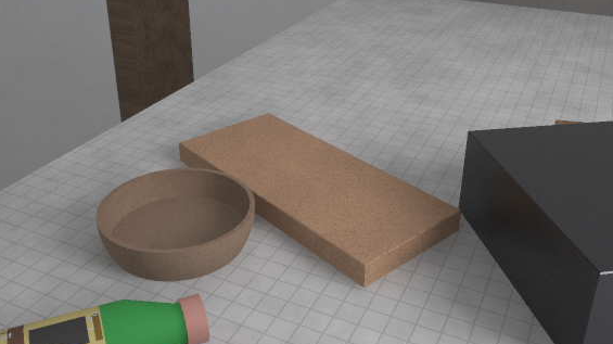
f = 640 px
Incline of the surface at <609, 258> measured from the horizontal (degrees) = 0 degrees
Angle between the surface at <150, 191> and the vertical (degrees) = 13 degrees
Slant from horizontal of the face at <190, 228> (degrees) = 0 degrees
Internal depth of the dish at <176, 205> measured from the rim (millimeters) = 24 millimetres
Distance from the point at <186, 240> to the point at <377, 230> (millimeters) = 149 millimetres
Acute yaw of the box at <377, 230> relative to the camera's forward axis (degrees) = 41 degrees
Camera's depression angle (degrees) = 29 degrees
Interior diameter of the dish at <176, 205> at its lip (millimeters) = 115 millimetres
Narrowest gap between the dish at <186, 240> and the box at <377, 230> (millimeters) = 8 millimetres
